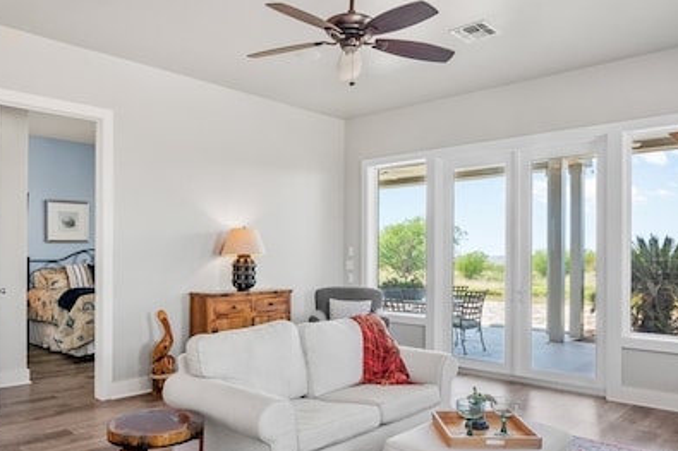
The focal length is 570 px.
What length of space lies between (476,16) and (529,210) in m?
2.29

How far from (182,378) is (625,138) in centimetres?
430

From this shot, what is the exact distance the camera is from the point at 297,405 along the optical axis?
308 centimetres

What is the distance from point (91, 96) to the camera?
484cm

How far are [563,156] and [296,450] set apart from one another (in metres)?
4.19

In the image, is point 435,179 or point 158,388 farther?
point 435,179

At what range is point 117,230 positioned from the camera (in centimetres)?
494

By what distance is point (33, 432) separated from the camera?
3.84 metres

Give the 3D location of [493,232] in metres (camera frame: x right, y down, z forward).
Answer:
(1.64, 0.09, 6.04)

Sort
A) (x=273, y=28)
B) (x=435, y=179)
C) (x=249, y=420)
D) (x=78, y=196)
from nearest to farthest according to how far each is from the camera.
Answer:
(x=249, y=420) < (x=273, y=28) < (x=435, y=179) < (x=78, y=196)

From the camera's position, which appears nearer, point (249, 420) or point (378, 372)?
point (249, 420)

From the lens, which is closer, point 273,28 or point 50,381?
point 273,28

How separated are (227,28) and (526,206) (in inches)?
131

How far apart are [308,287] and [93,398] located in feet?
8.97

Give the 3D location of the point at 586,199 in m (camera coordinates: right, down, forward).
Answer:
(2.33, -0.23, 5.43)

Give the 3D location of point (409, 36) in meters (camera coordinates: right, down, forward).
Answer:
(0.54, -1.45, 4.57)

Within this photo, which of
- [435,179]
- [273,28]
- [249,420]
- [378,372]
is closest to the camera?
[249,420]

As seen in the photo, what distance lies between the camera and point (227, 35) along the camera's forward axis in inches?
178

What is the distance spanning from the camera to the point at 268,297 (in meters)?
5.75

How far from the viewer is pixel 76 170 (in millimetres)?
8730

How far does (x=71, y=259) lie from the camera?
8.51 meters

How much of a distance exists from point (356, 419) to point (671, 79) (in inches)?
155

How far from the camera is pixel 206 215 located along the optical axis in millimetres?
5666
